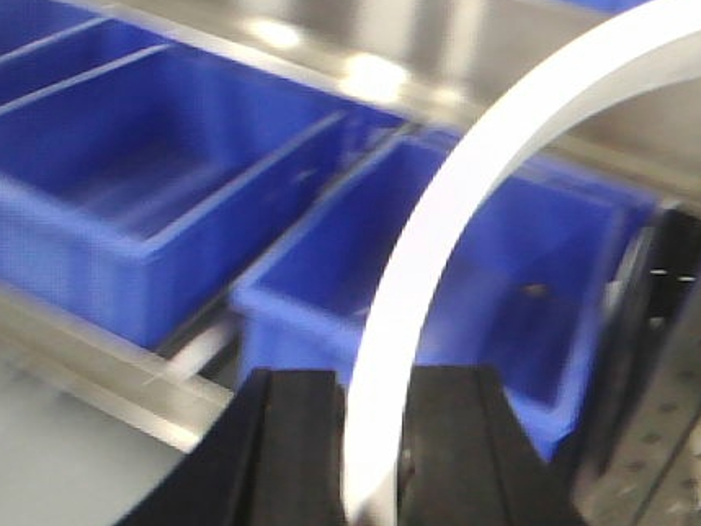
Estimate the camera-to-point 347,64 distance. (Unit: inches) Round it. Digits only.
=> 23
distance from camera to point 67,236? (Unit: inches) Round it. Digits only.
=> 38
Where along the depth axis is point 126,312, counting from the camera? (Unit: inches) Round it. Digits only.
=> 38
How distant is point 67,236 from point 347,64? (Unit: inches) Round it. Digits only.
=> 20
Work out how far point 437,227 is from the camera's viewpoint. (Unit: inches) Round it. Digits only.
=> 6
